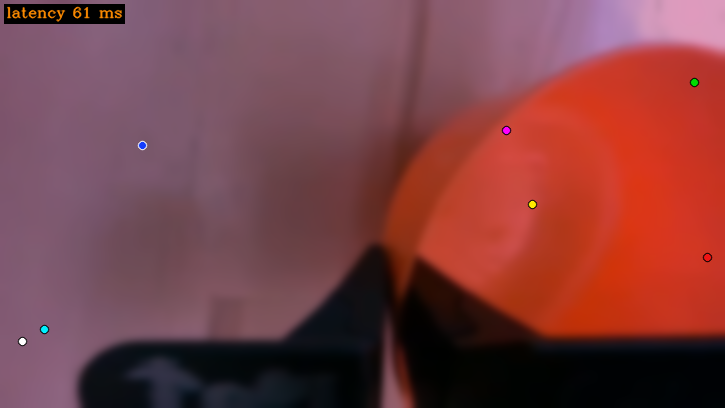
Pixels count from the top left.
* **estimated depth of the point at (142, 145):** 0.11 m
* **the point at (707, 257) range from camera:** 0.12 m
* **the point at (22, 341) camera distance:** 0.11 m
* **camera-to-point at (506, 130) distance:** 0.13 m
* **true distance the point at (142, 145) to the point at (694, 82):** 0.16 m
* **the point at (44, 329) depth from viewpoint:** 0.11 m
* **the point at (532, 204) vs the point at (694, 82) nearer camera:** the point at (694, 82)
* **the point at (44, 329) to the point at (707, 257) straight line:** 0.21 m
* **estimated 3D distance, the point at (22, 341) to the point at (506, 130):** 0.16 m
